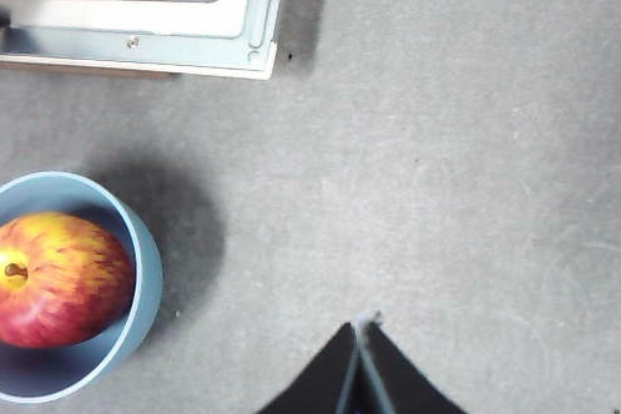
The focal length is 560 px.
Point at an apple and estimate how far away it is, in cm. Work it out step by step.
Location: (50, 276)
Edges: (51, 212), (51, 347)
Apparent size = 347 - 212 = 135 px
Physical size ≈ 7.0 cm
Depth = focal length * physical size / apparent size = 560 * 7.0 / 135 = 29.0 cm
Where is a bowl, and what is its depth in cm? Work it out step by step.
Location: (15, 373)
Edges: (57, 172), (57, 398)
Apparent size = 398 - 172 = 226 px
Physical size ≈ 11.8 cm
Depth = focal length * physical size / apparent size = 560 * 11.8 / 226 = 29.2 cm
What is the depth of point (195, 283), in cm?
33.9
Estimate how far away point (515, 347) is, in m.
0.298
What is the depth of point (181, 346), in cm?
33.4
